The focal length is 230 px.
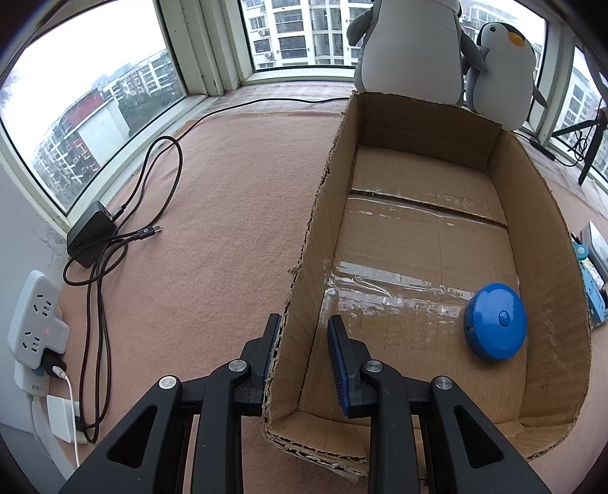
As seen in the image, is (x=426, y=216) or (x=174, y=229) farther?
(x=174, y=229)

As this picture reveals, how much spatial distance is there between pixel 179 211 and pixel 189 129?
0.210 m

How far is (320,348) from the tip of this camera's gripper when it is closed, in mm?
19

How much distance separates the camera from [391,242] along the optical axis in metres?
0.159

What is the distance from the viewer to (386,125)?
197 millimetres

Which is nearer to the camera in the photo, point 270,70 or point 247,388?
point 247,388

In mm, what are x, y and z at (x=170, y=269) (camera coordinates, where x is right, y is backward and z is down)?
(-113, -172, 8)

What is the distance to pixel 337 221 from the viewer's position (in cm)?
15.6

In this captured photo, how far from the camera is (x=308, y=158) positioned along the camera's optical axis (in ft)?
0.737

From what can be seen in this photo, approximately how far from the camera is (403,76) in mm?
234

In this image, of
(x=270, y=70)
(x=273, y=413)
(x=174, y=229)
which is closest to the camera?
(x=273, y=413)

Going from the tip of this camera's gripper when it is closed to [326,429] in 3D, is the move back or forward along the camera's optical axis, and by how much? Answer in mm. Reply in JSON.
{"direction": "back", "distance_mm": 43}

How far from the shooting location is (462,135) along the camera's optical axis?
17.4cm

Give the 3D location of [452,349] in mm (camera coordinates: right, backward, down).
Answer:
(90, -114, 55)

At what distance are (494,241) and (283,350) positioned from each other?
187mm

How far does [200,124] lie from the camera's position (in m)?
0.319

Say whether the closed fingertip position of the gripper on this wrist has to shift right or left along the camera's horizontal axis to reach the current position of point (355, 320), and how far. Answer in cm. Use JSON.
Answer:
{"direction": "right", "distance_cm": 3.0}

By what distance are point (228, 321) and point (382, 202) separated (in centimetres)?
14.7

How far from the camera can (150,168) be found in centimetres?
25.6

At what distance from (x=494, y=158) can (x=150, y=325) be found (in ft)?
1.188

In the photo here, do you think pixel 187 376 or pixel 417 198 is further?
pixel 417 198

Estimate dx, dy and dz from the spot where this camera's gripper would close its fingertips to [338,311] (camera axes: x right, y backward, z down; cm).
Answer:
(2.0, -0.7, -0.4)

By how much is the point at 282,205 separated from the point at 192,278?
0.094 meters

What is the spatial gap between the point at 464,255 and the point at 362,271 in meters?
0.083

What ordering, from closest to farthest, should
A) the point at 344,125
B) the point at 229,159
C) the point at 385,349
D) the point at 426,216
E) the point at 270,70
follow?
the point at 385,349 → the point at 344,125 → the point at 426,216 → the point at 229,159 → the point at 270,70

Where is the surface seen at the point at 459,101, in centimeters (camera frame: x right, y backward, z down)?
(24.5, -24.5, -25.0)

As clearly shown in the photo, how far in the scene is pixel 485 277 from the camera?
0.135 metres
